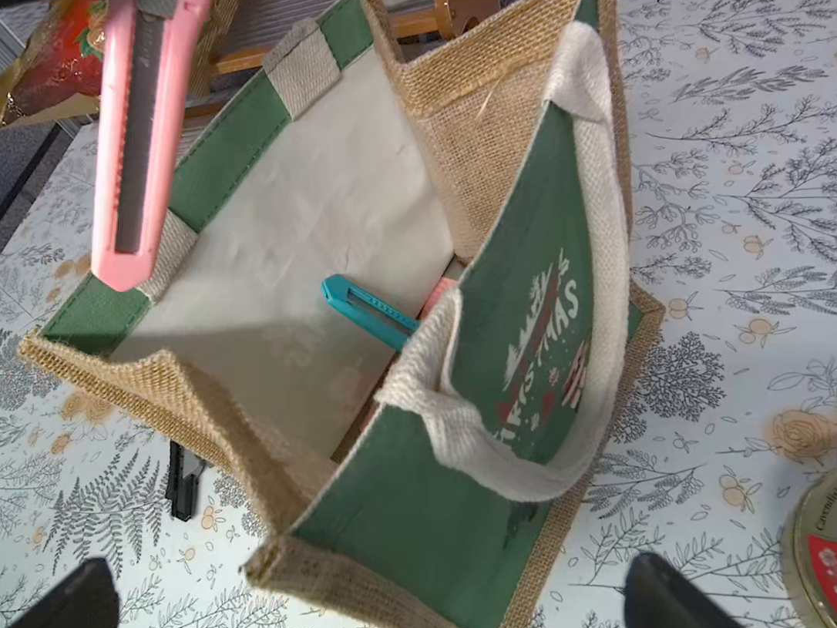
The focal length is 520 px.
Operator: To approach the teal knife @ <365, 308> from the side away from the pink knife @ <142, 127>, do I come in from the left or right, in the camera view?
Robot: Right.
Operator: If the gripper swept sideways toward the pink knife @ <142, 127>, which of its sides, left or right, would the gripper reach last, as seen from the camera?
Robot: Left.
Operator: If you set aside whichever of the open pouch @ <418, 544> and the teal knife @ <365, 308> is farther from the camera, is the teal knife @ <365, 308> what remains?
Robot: No.
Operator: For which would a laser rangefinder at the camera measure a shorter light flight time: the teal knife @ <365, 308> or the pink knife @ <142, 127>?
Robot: The pink knife.
